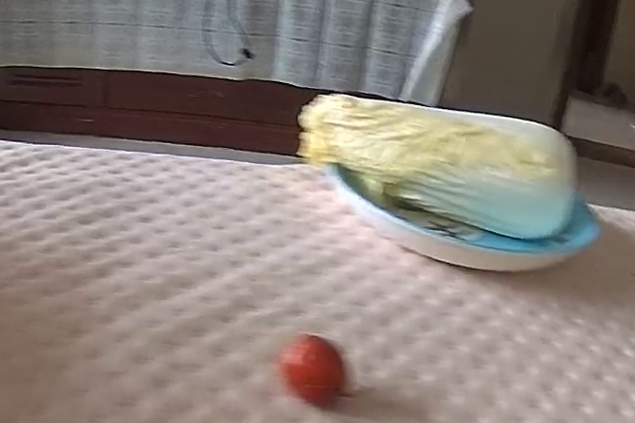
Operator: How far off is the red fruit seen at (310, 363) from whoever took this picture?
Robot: 32.4 centimeters
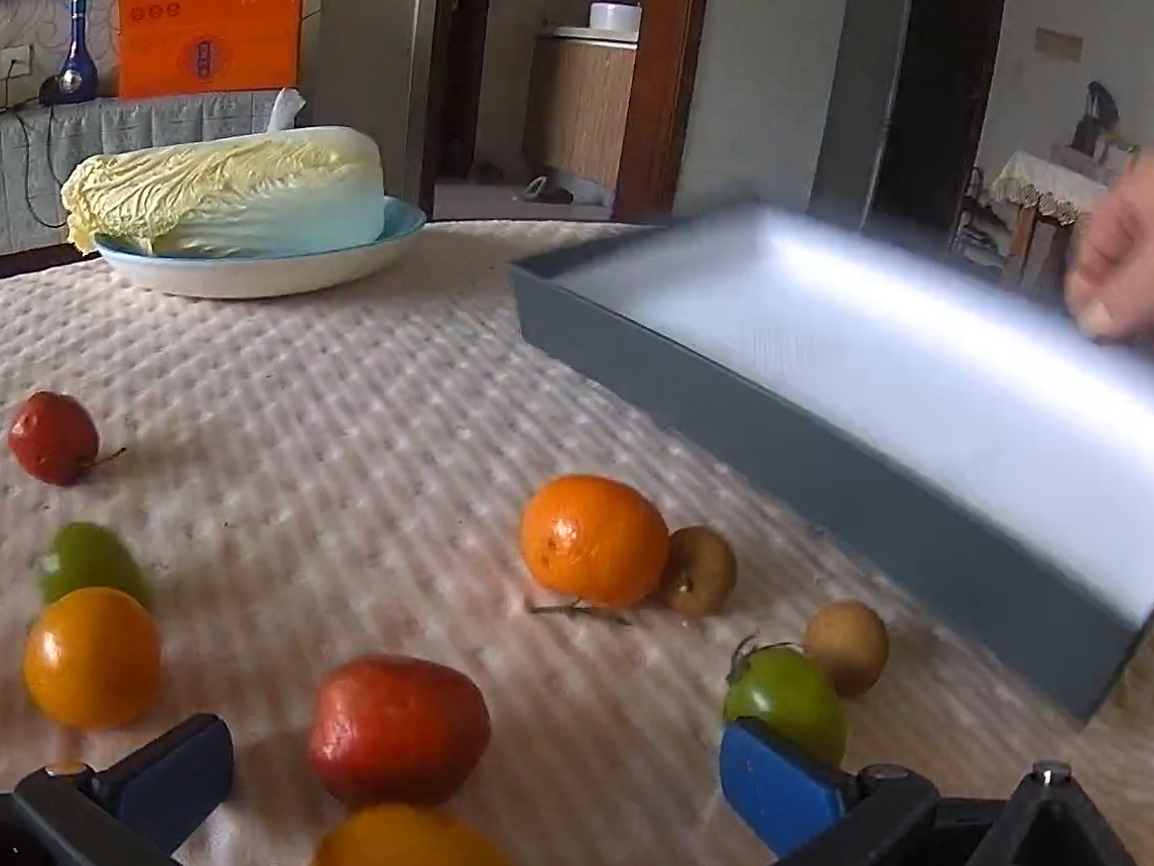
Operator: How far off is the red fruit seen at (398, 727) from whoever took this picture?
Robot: 13.7 centimeters
